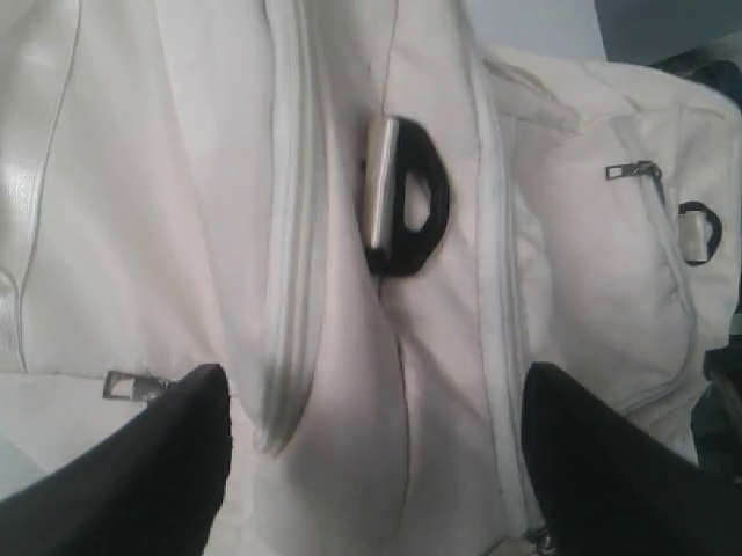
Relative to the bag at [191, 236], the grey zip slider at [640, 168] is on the right in the image.
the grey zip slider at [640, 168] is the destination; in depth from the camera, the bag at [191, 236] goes farther
